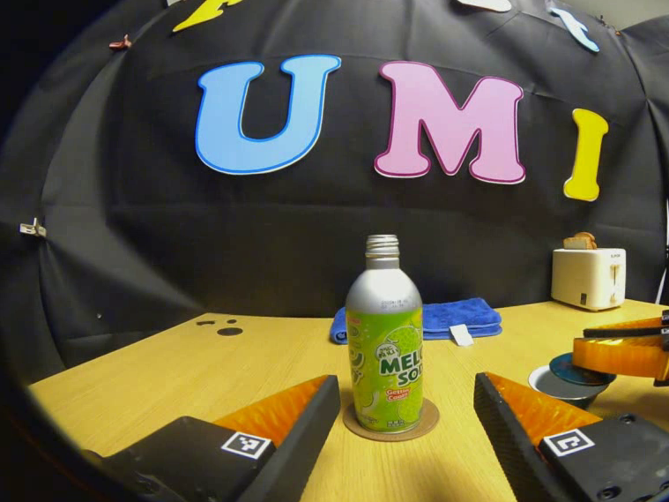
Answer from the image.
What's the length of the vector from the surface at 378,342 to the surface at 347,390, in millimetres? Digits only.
166
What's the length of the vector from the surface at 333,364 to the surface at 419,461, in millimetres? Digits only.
237
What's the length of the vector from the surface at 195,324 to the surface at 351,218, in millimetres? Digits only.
455
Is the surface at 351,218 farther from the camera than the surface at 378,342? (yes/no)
yes
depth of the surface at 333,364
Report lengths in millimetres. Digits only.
390
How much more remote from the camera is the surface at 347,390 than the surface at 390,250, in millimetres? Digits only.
103
